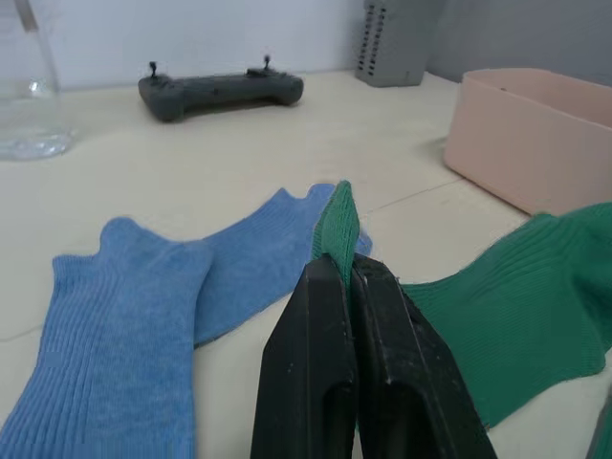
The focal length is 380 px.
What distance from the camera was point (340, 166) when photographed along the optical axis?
1.321 feet

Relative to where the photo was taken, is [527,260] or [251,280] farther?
[251,280]

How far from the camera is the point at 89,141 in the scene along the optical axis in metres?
0.399

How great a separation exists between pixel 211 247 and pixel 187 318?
74mm

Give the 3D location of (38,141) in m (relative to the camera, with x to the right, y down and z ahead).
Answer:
(-0.264, -0.085, 0.359)

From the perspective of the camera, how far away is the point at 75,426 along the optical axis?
5.88 inches

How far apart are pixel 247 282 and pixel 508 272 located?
15.7cm

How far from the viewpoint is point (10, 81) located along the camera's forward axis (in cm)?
32.2

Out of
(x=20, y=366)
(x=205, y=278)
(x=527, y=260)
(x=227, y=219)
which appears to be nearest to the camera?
(x=527, y=260)

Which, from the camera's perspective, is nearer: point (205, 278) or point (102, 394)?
point (102, 394)

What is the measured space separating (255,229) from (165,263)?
7.8 centimetres

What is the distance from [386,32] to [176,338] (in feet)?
2.022

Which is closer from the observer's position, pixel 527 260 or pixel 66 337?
pixel 527 260

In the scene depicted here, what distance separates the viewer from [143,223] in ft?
0.948

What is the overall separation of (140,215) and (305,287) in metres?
0.260

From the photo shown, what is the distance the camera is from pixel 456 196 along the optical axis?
0.378 meters

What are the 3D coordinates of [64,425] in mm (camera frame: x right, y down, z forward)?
(-99, 79, 149)

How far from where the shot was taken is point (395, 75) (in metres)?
0.687

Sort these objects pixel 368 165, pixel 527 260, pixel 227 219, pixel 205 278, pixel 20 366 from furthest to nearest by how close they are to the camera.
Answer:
pixel 368 165, pixel 227 219, pixel 205 278, pixel 20 366, pixel 527 260

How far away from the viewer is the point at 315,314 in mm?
66

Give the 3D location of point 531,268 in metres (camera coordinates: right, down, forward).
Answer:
(0.082, 0.015, 0.137)

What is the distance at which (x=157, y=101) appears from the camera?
429mm

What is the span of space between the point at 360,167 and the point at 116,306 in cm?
28.2
